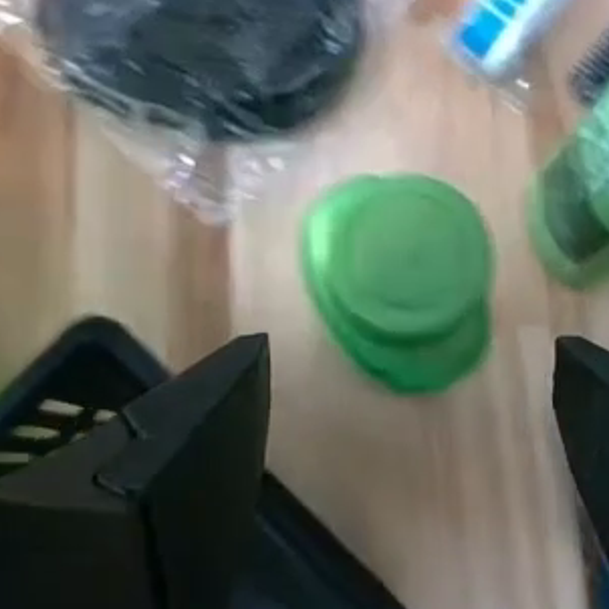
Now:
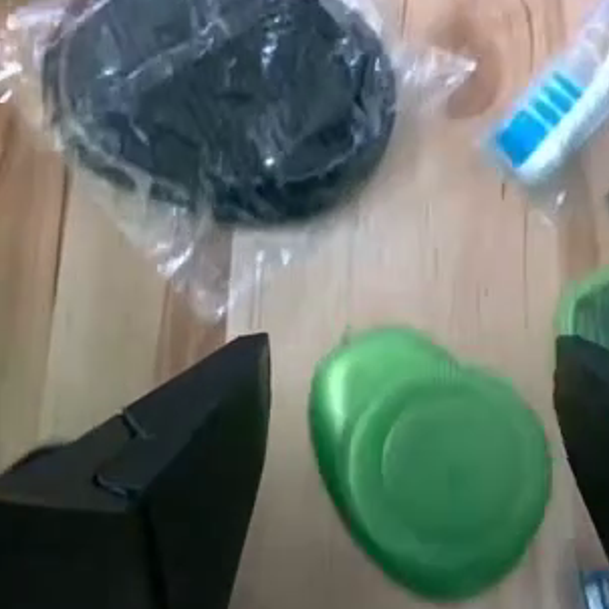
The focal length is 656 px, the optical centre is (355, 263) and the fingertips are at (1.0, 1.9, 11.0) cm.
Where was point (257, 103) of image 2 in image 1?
[235, 26]
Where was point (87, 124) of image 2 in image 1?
[82, 60]
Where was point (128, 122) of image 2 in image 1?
[119, 55]
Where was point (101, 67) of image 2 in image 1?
[89, 7]
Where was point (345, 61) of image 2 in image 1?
out of view
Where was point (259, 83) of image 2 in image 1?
[235, 7]
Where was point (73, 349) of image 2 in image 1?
[93, 263]
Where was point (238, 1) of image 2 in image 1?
out of view
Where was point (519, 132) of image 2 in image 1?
[480, 27]
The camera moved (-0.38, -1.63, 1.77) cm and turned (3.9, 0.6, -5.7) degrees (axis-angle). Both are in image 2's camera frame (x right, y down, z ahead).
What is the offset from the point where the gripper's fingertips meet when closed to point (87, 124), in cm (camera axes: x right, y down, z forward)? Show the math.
In image 1: (82, 60)
Lens distortion: small
Without the rotation = (82, 60) rotated by (-3.9, -0.6, 5.7) degrees = (98, 81)
Parallax in y = 81 - 124 = -43 px
Pixels from centre = 81 - 263 = -182 px
Depth = (focal length × move down - pixels from centre × move ahead) / parallax = (656 × (-1.63) - (-182) × 1.77) / (-43) = (-1069.28 - (-322.14)) / (-43) = -747.14 / (-43) = 17.4 cm
Right of the camera = (x - centre x) × depth / focal length = (87 - 355) × 17.4 / 656 = -7.1 cm
Down from the camera = (y - centre y) × depth / focal length = (124 - 263) × 17.4 / 656 = -3.7 cm
From the fingertips = (right, down, depth) - fingertips = (-7.1, -3.7, 17.4) - (1.0, 1.9, 11.0) = (-8.1, -5.6, 6.4) cm
If I closed now, would that point be between the fingertips? no
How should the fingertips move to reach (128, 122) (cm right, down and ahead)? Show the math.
In image 1: (119, 55)
Lens distortion: small
Without the rotation = (119, 55) rotated by (-3.9, -0.6, 5.7) degrees = (135, 80)
Parallax in y = 80 - 122 = -42 px
Pixels from centre = 80 - 263 = -183 px
Depth = (focal length × move down - pixels from centre × move ahead) / parallax = (656 × (-1.63) - (-183) × 1.77) / (-42) = (-1069.28 - (-323.91)) / (-42) = -745.37 / (-42) = 17.7 cm
Right of the camera = (x - centre x) × depth / focal length = (128 - 355) × 17.7 / 656 = -6.1 cm
Down from the camera = (y - centre y) × depth / focal length = (122 - 263) × 17.7 / 656 = -3.8 cm
From the fingertips = (right, down, depth) - fingertips = (-6.1, -3.8, 17.7) - (1.0, 1.9, 11.0) = (-7.1, -5.7, 6.7) cm
If I closed now, would that point be between the fingertips? no
